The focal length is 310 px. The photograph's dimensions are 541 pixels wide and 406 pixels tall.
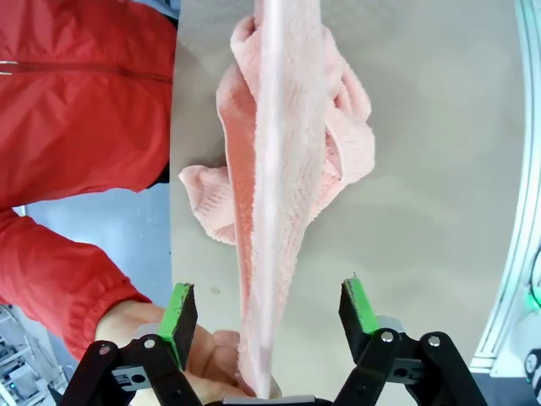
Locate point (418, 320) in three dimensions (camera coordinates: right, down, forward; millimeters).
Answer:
(243, 185, 439)

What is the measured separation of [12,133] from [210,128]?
12.53 inches

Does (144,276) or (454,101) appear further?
(144,276)

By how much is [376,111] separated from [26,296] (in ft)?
1.650

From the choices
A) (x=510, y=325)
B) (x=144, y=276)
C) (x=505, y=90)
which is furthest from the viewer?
(x=144, y=276)

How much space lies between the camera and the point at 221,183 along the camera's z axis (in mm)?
512

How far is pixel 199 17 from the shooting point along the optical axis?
1.544 ft

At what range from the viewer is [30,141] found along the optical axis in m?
0.292

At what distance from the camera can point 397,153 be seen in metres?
0.409

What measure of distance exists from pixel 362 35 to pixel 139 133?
38.5 centimetres

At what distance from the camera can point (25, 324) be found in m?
2.821

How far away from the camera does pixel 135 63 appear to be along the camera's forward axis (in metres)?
0.418

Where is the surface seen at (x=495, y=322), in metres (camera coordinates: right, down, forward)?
(0.496, 0.252, 0.509)

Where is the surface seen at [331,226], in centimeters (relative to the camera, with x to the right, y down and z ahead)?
(9.5, 2.8, 46.3)

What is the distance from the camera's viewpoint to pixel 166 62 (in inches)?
19.41

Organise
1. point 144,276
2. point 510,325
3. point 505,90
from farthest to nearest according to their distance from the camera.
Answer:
point 144,276, point 510,325, point 505,90

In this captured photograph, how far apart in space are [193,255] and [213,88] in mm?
304

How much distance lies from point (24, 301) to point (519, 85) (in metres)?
0.705

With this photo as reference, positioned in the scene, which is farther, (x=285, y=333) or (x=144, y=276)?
(x=144, y=276)

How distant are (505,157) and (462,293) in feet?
0.719

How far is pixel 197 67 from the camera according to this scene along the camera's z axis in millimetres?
489

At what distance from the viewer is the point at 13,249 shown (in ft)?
0.857

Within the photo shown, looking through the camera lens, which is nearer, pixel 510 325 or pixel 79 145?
pixel 79 145
